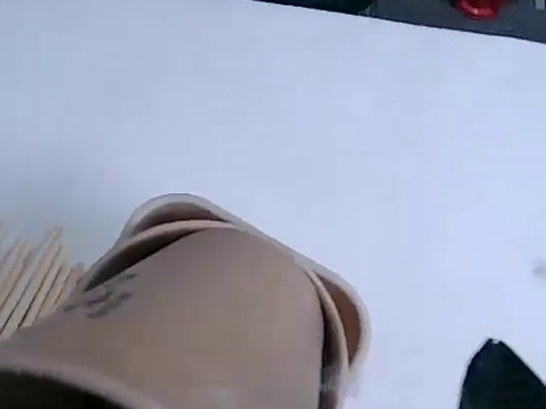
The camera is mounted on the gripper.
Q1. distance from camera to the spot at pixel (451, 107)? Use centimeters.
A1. 38.0 centimetres from the camera.

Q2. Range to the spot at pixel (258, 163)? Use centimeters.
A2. Somewhere near 35.2 centimetres.

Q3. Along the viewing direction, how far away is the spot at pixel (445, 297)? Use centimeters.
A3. Looks like 33.9 centimetres.

